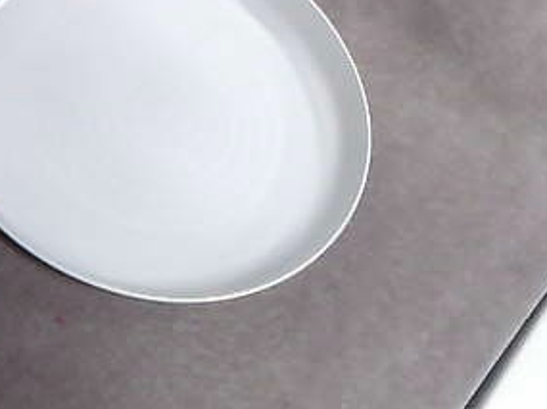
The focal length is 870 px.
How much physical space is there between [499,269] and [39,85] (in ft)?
0.75

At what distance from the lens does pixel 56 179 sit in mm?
358

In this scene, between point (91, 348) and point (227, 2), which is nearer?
point (91, 348)

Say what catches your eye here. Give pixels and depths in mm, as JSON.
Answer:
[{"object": "plate", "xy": [148, 100], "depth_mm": 388}]

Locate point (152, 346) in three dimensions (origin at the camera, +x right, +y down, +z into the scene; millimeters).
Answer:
(-48, 56, 346)

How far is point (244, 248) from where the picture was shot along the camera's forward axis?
374mm

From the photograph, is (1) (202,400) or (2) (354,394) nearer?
(1) (202,400)

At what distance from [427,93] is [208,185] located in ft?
0.45

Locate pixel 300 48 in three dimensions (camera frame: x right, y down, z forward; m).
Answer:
(0.013, -0.075, 0.424)

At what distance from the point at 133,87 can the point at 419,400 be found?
18.6 centimetres

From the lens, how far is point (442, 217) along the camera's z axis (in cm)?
42.1

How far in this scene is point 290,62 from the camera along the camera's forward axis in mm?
423

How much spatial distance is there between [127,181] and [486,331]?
0.18 metres

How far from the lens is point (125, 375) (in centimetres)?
33.8

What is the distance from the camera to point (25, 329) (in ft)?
1.09

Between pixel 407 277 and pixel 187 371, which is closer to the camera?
pixel 187 371

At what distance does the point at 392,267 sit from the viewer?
0.40 meters

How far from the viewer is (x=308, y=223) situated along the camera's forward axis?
0.39 m
